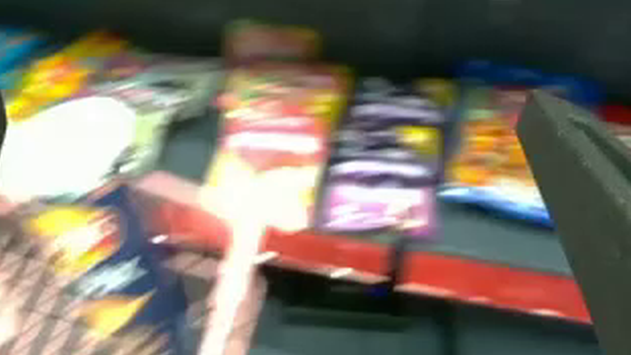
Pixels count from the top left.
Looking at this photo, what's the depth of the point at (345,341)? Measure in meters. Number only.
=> 1.039
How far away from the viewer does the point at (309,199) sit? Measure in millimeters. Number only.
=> 706
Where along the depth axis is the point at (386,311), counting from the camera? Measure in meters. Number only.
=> 1.039
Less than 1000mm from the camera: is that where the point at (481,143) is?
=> yes
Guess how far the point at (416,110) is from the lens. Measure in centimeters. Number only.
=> 81.0
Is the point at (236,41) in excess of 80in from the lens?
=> no
